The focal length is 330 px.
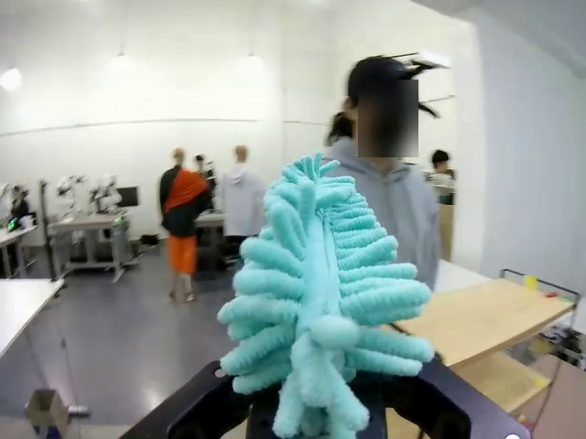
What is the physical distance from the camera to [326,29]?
19.459 ft

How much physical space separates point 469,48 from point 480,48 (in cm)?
7.8

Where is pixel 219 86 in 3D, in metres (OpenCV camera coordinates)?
(-1.344, -2.497, 5.554)

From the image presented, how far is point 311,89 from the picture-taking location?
20.006 ft

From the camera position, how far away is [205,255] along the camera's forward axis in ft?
14.115

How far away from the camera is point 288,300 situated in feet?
0.286

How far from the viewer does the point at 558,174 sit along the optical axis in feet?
6.845

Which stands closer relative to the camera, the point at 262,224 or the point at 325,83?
the point at 262,224

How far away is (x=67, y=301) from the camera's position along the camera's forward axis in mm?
3098

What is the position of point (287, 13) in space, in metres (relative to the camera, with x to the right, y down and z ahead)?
(-0.131, -4.138, 5.596)

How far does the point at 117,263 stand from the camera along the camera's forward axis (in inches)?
158.73

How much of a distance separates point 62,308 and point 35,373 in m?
1.310

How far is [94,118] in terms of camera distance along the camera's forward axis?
4.997 meters

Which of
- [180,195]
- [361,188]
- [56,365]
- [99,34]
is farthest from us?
[99,34]

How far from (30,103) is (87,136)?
1.509 meters

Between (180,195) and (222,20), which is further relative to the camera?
(222,20)

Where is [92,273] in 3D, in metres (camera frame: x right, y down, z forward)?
(-2.849, 0.687, 4.093)

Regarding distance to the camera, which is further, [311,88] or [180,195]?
[311,88]

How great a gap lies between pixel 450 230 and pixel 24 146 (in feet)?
22.355

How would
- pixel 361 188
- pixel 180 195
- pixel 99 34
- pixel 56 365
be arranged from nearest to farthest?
pixel 361 188
pixel 56 365
pixel 180 195
pixel 99 34

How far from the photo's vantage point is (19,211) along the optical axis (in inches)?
146.18

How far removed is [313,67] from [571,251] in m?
5.458

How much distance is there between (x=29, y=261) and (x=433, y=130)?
249.75 inches
